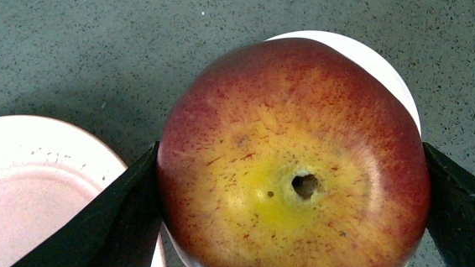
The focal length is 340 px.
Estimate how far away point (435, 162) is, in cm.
8.6
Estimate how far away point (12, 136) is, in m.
0.227
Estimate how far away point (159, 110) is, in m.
0.246
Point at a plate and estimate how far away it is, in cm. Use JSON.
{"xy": [49, 168], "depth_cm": 23.0}
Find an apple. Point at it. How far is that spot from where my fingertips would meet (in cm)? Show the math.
Where the fingertips would meet: pixel (285, 156), depth ~ 10.2 cm
Apple: pixel (293, 173), depth ~ 7.4 cm
Forward = object depth - fingertip depth = 7.4 - 10.2 = -2.8 cm
Right of the fingertips ~ -0.1 cm
Down from the fingertips ~ -0.2 cm
Total distance = sqrt(forward**2 + right**2 + down**2) = sqrt((-2.8)**2 + (-0.1)**2 + (-0.2)**2) = 2.8 cm
